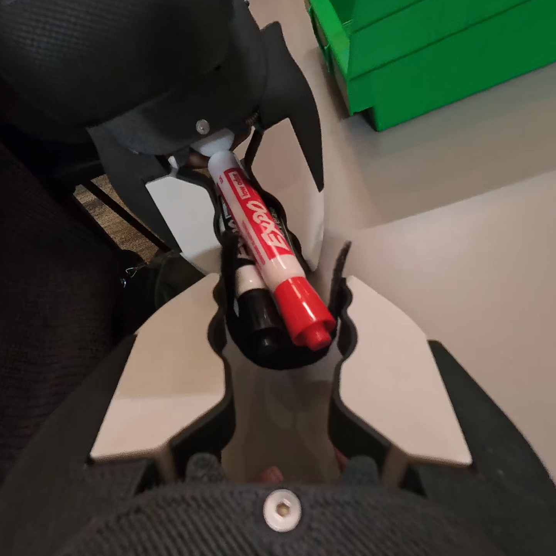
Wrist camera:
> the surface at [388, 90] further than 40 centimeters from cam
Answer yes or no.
no
